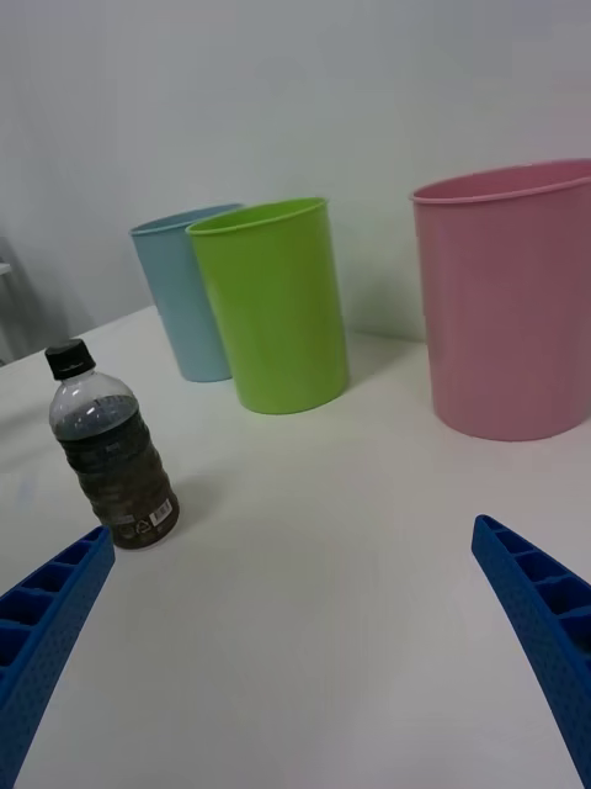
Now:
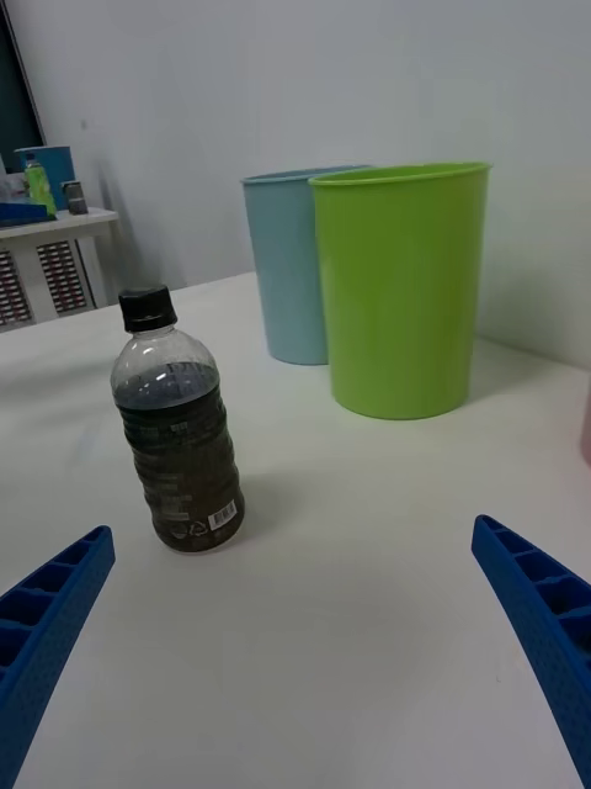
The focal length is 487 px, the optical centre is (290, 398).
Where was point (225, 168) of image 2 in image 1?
[112, 211]
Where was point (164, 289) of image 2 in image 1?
[80, 342]
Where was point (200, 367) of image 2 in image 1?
[121, 398]
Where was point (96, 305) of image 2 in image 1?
[3, 360]
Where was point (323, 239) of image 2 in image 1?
[206, 276]
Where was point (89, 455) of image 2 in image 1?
[34, 494]
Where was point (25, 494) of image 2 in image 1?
out of view
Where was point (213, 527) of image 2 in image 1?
[155, 523]
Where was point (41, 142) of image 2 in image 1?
out of view
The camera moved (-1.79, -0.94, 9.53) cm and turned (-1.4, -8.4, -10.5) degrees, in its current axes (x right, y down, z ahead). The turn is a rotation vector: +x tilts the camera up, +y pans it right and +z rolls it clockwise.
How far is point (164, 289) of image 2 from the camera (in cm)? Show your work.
Match in image 1: (80, 342)
Lens distortion: small
Corrected for the turn = (80, 342) rotated by (1.4, 8.4, 10.5) degrees = (173, 304)
Disparity in y = 304 - 289 = 15 px
Pixels from centre = 304 - 398 = -94 px
Depth = (focal length * move down - pixels from centre * move ahead) / disparity = (487 * (-0.94) - (-94) * 9.53) / 15 = (-457.78 - (-895.82)) / 15 = 438.04 / 15 = 29.2 cm
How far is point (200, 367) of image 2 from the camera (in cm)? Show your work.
Match in image 1: (121, 398)
Lens distortion: small
Corrected for the turn = (121, 398) rotated by (1.4, 8.4, 10.5) degrees = (201, 363)
Disparity in y = 363 - 367 = -4 px, too small to triangulate
Depth by eye ≈ 30.0 cm
